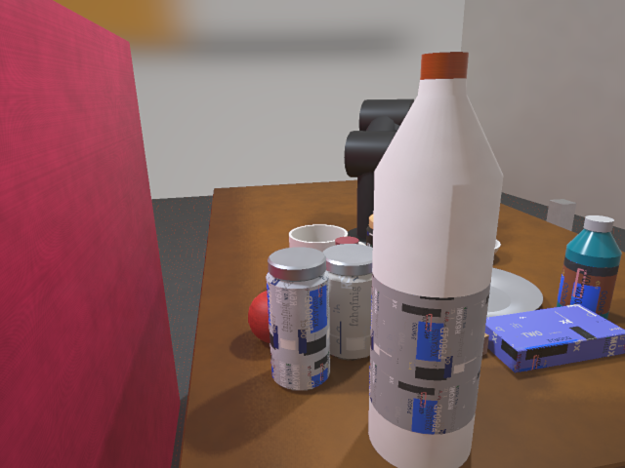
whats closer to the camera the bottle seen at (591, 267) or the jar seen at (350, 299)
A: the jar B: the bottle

A

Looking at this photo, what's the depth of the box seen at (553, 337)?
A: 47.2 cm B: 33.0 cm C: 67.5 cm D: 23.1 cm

A

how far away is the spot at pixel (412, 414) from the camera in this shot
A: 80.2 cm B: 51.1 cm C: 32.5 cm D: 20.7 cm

C

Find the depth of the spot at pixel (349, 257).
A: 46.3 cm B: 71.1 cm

A

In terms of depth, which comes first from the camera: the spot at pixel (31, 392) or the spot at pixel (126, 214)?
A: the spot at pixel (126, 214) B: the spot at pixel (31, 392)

B

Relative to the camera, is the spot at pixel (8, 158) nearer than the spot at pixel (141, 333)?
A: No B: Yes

B

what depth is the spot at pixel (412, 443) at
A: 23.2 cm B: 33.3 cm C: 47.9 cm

B

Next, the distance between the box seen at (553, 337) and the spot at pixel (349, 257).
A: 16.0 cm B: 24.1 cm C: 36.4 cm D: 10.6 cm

B

